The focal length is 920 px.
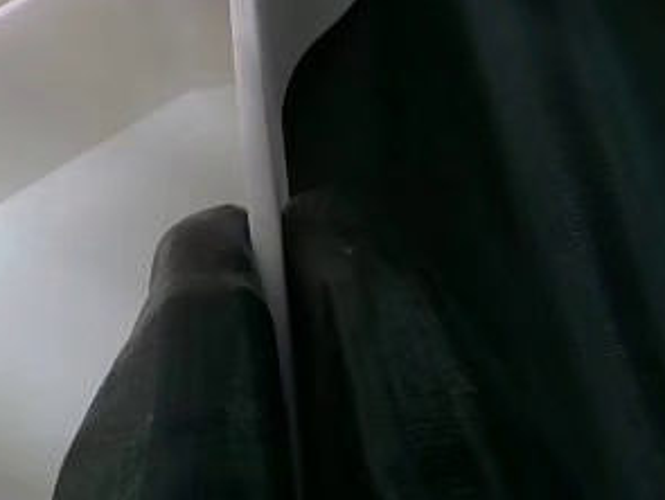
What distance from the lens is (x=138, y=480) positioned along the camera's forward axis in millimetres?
58

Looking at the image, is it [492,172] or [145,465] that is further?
[492,172]

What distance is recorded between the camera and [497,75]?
0.401ft

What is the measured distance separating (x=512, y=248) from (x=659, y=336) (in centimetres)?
1.9

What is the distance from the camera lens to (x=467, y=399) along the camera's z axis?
66mm

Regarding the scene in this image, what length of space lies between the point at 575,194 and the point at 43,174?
0.240 ft

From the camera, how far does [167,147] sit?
13.2cm

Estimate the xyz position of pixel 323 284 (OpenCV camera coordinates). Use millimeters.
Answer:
(-1, 3, 74)

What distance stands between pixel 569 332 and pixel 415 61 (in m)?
0.040

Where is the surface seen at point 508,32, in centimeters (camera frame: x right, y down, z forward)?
(2.3, -2.9, 12.3)

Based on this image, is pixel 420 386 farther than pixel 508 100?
No

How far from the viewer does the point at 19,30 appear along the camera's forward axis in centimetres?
11.4

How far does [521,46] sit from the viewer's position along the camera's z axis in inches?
4.83

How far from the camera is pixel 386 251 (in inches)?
3.19

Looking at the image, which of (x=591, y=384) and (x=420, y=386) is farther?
(x=591, y=384)

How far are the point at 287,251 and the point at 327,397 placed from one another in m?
0.017

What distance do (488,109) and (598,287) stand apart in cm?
2.6

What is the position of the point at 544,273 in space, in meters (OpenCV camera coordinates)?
(0.025, 0.003, 0.115)

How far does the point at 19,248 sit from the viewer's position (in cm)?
12.9

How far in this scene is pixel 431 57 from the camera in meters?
0.125
